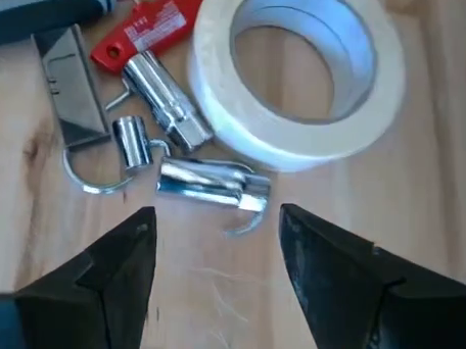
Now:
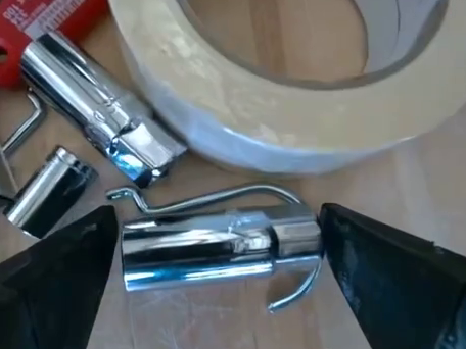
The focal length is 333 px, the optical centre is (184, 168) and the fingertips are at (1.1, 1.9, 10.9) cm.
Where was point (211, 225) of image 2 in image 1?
[212, 170]
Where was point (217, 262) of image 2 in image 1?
[209, 191]
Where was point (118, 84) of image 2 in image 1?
[179, 88]
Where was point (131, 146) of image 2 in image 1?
[181, 130]
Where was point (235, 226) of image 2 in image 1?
[224, 175]
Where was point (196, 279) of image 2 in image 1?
[196, 197]
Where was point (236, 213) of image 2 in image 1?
[226, 168]
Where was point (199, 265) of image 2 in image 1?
[199, 190]
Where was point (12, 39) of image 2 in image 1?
[125, 45]
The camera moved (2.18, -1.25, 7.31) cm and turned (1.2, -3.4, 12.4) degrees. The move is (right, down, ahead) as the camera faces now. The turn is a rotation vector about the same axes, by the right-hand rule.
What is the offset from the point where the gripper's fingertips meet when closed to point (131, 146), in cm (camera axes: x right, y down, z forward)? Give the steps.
In image 1: (181, 130)
Lens distortion: small
Without the rotation = (181, 130) rotated by (-1.2, 3.4, -12.4) degrees = (193, 136)
Shift in x = 193 − 131 = 62 px
Pixels from centre = 193 − 184 = 9 px
Depth = (focal length × move right − pixels from centre × move ahead) / shift = (333 × 2.18 − 9 × 7.31) / 62 = (725.94 − 65.79) / 62 = 660.15 / 62 = 10.6 cm
Right of the camera = (x − centre x) × depth / focal length = (131 − 184) × 10.6 / 333 = -1.7 cm
Down from the camera = (y − centre y) × depth / focal length = (146 − 168) × 10.6 / 333 = -0.7 cm
From the fingertips = (right, down, depth) − fingertips = (-1.7, -0.7, 10.6) − (1.1, 1.9, 10.9) = (-2.8, -2.6, -0.3) cm
Between the fingers? no
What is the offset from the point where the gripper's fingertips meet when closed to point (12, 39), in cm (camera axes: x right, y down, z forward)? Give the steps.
In image 1: (125, 45)
Lens distortion: small
Without the rotation = (125, 45) rotated by (-1.2, 3.4, -12.4) degrees = (122, 67)
Shift in x = 122 − 12 = 110 px
Pixels from centre = 122 − 184 = -62 px
Depth = (focal length × move right − pixels from centre × move ahead) / shift = (333 × 2.18 − (-62) × 7.31) / 110 = (725.94 − (-453.22)) / 110 = 1179.16 / 110 = 10.7 cm
Right of the camera = (x − centre x) × depth / focal length = (12 − 184) × 10.7 / 333 = -5.5 cm
Down from the camera = (y − centre y) × depth / focal length = (39 − 168) × 10.7 / 333 = -4.1 cm
From the fingertips = (right, down, depth) − fingertips = (-5.5, -4.1, 10.7) − (1.1, 1.9, 10.9) = (-6.6, -6.0, -0.2) cm
Between the fingers? no
